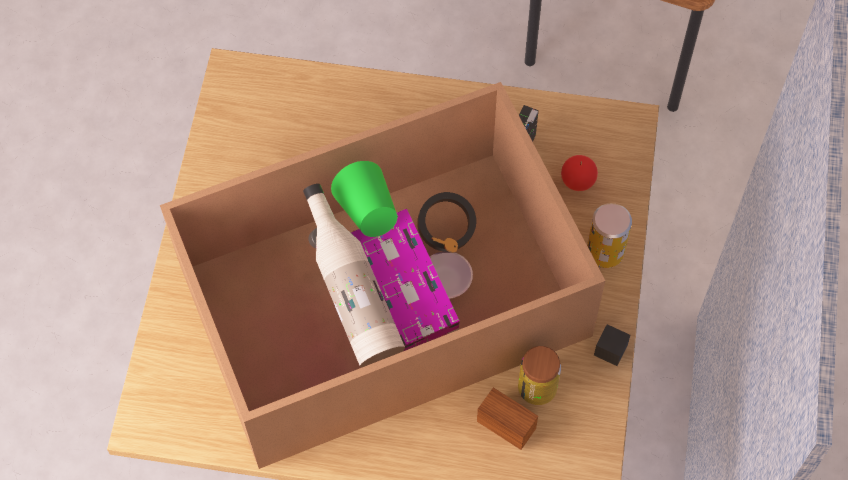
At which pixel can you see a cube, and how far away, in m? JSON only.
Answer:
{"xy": [612, 345], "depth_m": 2.544}

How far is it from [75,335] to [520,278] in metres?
1.368

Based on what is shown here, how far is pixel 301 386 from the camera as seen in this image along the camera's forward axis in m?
2.558

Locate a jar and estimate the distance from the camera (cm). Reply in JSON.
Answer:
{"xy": [539, 375], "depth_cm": 244.9}

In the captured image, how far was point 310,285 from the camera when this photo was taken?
2642 millimetres

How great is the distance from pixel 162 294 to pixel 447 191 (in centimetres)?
52.9

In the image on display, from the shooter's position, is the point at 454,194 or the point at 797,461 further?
the point at 454,194

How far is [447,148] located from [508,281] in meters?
0.254

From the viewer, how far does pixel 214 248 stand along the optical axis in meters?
2.637

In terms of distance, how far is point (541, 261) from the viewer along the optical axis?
2.660 meters

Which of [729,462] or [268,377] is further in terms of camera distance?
[729,462]

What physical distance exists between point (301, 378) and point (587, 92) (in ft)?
5.166

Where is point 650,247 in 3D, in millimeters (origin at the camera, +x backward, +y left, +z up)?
(-3682, -543, -18)

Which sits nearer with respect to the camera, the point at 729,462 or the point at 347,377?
the point at 347,377

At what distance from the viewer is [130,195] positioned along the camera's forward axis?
3.756 meters

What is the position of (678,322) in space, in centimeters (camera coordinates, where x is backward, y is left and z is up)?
(-359.3, -59.5, -19.3)

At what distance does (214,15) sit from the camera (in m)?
3.996

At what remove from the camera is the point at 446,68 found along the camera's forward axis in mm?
3917

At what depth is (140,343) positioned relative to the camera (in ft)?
8.526
